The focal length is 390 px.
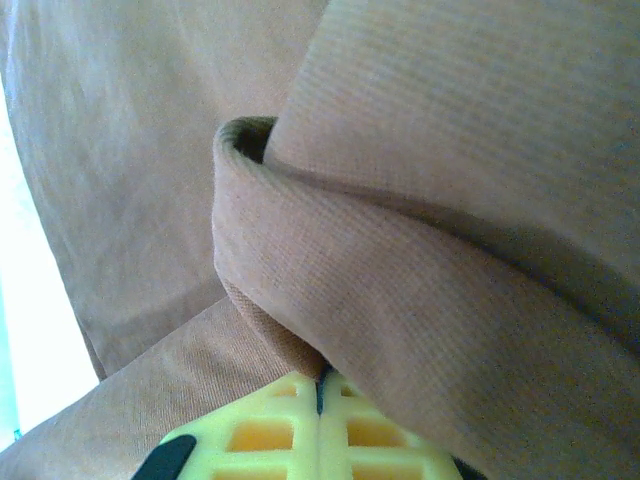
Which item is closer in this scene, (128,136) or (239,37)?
(239,37)

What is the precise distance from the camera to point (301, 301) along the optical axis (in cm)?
7.1

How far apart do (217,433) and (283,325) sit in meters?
0.024

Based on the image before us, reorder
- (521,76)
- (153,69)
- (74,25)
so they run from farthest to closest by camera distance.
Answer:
(74,25)
(153,69)
(521,76)

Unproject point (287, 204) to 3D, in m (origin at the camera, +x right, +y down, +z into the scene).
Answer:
(-0.006, -0.007, 0.070)

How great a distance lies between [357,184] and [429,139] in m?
0.015

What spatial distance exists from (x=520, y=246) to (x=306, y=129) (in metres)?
0.041

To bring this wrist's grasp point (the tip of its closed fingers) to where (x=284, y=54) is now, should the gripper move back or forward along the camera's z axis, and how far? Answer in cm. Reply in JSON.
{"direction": "forward", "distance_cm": 3.8}

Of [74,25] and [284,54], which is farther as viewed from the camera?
[74,25]

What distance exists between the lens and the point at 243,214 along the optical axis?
7.7cm

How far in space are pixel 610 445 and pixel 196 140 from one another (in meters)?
0.165

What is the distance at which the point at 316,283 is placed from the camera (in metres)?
0.069

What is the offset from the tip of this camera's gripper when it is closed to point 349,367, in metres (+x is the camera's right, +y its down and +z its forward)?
(0.005, -0.013, -0.024)

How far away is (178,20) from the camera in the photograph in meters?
0.163

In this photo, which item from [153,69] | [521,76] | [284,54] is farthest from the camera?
[153,69]

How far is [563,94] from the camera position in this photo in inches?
2.09

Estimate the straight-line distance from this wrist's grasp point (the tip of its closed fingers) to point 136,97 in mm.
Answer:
170

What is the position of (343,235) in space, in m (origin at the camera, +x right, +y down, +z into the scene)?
(0.004, -0.001, 0.066)

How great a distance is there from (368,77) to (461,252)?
3.2 cm

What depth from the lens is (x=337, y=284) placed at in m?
0.067

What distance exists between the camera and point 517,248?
0.204ft

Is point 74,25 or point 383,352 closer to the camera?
point 383,352

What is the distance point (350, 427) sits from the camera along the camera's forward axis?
0.069 meters

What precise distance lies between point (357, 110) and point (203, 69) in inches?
4.58

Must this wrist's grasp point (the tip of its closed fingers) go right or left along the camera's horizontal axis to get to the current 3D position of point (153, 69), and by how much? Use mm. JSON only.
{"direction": "left", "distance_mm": 77}

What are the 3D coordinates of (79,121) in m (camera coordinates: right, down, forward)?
(-0.147, -0.075, 0.239)

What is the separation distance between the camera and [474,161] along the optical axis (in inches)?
2.31
